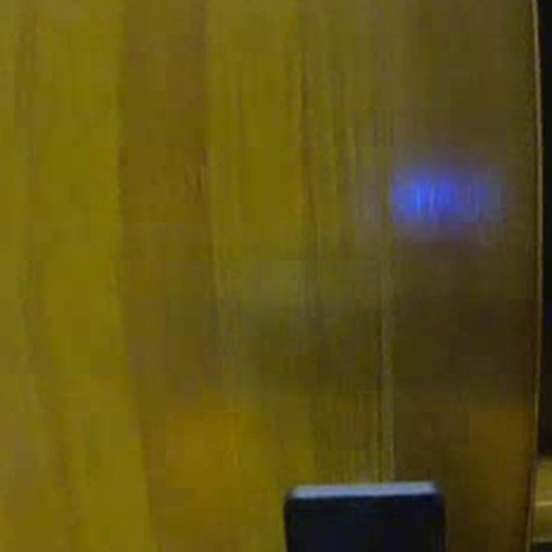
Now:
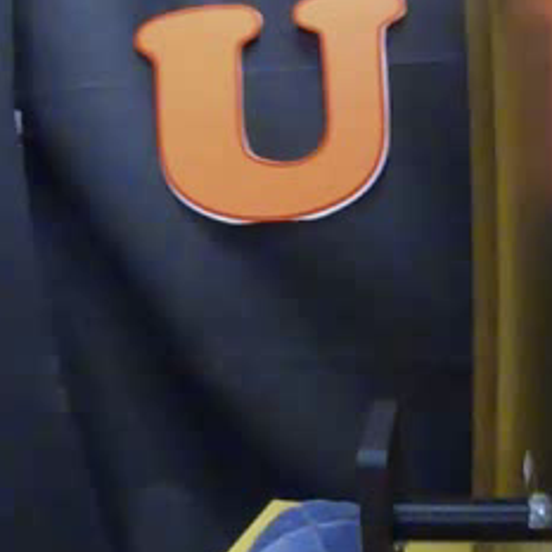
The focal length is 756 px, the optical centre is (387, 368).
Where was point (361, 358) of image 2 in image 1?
out of view
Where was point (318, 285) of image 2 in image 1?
out of view
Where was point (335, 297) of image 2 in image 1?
out of view
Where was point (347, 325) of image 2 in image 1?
out of view
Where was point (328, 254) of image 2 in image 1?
out of view
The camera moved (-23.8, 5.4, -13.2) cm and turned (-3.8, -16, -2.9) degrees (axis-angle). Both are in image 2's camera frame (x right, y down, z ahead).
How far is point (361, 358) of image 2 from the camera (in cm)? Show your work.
Same point in image 1: out of view, so can't triangulate
Estimated depth ≈ 82.5 cm
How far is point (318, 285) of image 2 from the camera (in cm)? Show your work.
Same point in image 1: out of view, so can't triangulate
Estimated depth ≈ 79.8 cm
